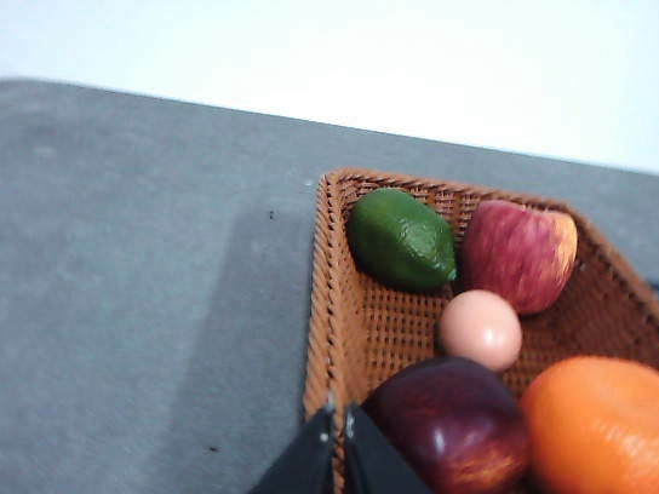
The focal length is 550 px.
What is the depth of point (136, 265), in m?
0.37
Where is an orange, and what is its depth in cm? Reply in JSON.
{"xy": [618, 440], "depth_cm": 21.0}
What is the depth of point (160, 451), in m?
0.25
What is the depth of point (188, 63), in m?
0.66
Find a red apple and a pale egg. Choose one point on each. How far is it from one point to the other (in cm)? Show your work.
Red apple: at (521, 254), depth ≈ 33.4 cm
Pale egg: at (481, 327), depth ≈ 29.6 cm
Gap in the image plane ≈ 5.3 cm
Depth gap = 33.4 − 29.6 = 3.8 cm
Total distance = √(gap in the image plane² + depth gap²) = √(5.3² + 3.8²) = 6.5 cm
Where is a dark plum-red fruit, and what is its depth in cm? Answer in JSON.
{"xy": [454, 428], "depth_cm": 20.0}
